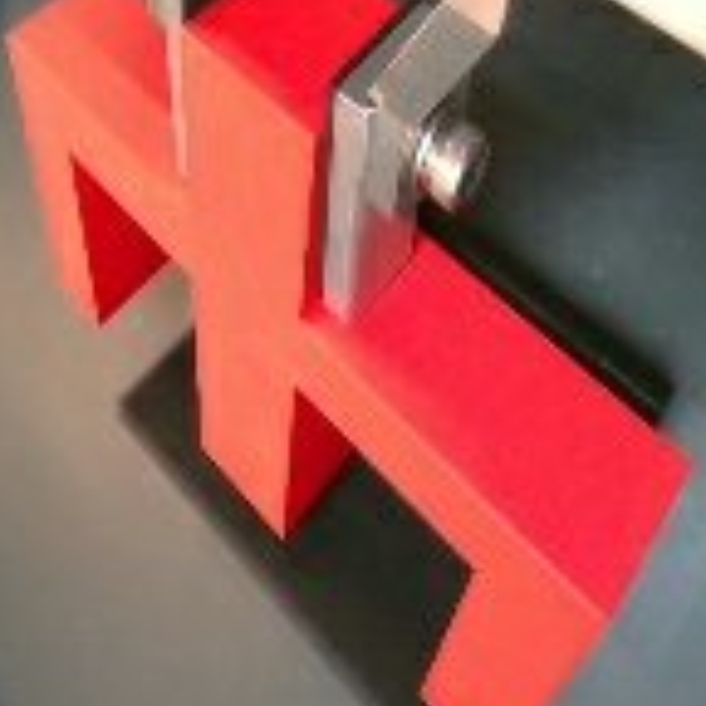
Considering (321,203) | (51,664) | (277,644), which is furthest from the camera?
(51,664)

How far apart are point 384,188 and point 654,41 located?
0.112 metres

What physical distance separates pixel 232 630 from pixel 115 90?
0.143 meters

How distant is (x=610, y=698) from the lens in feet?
0.671

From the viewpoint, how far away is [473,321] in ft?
0.475

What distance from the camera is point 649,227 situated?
7.82 inches

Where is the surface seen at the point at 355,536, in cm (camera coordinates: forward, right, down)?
(21.0, 0.0, 3.8)

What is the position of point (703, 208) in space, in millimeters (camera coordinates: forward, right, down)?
(194, 82, -26)

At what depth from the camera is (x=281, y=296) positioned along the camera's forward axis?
14.1 cm

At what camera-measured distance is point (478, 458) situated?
0.132 metres

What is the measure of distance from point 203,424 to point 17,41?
0.268 feet

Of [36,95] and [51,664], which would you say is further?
[51,664]

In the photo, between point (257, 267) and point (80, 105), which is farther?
point (80, 105)

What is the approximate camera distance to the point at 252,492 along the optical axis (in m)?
0.190

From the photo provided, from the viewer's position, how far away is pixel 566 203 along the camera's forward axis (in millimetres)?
206

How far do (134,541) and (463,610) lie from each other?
0.157m

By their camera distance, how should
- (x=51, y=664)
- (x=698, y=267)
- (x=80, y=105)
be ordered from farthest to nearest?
(x=51, y=664)
(x=698, y=267)
(x=80, y=105)

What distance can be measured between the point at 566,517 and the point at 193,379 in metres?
0.129

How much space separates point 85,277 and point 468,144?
0.416ft

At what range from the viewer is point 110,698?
0.900 ft

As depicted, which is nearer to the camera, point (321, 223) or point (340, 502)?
point (321, 223)

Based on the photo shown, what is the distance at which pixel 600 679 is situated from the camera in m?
0.206

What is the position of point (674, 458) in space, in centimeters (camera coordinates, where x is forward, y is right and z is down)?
(13.7, 5.4, 1.3)
